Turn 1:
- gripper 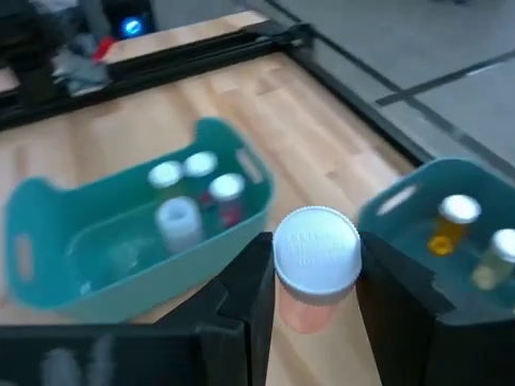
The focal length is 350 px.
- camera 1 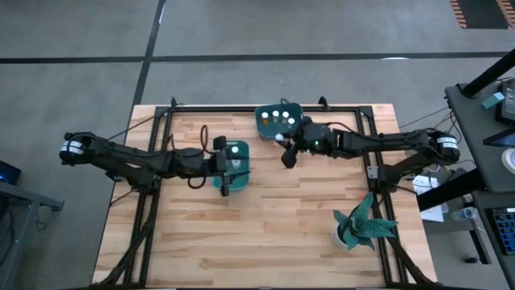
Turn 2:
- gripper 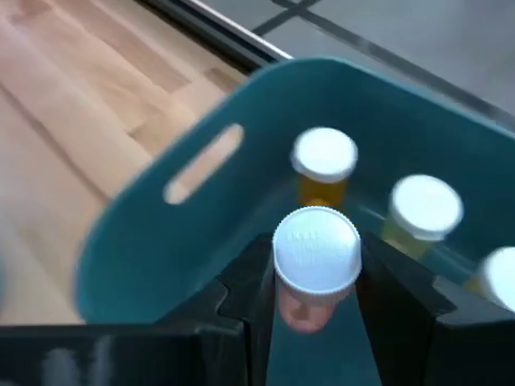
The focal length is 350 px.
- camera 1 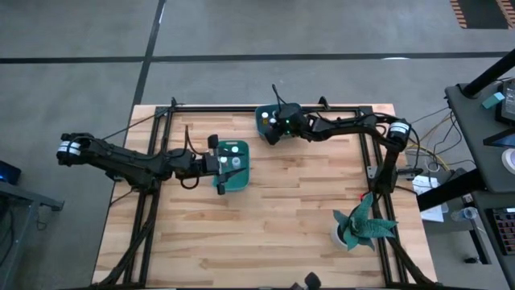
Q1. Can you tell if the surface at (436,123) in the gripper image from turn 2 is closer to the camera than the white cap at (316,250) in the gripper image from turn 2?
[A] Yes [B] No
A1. B

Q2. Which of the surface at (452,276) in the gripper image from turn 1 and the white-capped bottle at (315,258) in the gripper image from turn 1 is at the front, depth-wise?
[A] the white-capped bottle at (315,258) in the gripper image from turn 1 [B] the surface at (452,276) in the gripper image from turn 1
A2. A

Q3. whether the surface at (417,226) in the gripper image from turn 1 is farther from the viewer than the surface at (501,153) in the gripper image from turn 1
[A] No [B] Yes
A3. A

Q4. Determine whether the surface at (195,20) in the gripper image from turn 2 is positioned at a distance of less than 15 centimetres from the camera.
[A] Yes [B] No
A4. B

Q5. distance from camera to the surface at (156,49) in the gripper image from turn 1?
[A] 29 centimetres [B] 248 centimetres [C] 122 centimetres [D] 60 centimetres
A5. D

